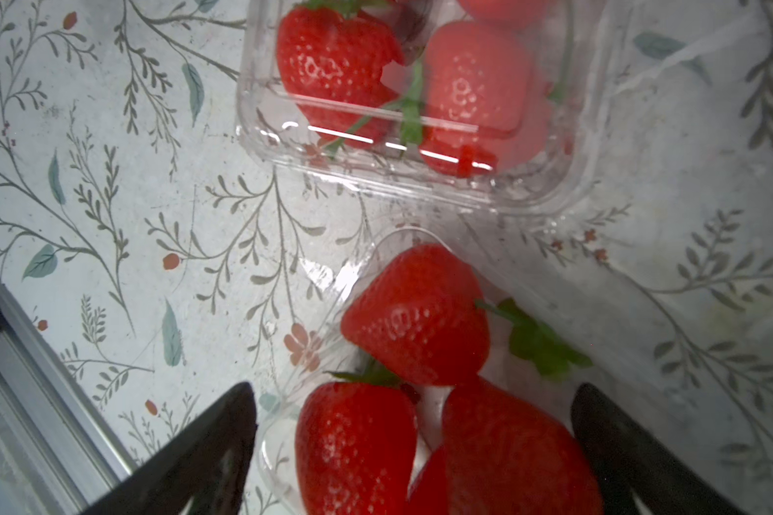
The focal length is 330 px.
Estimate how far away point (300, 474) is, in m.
0.098
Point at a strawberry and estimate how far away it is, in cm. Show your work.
Pixel: (354, 439)
Opposite edges: (295, 449), (415, 449)
Span in pixels = 415 − 295 = 120 px
Real span ≈ 3.6 cm
Depth = focal length × real span / span in pixels = 330 × 3.6 / 120 = 9.9 cm
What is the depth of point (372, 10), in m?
0.100
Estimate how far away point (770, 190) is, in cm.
9.4
